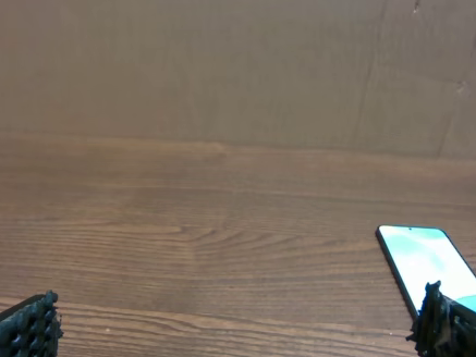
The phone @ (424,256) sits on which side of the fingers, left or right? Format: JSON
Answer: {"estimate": "right"}
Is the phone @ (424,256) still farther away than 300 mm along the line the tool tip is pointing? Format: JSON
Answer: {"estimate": false}
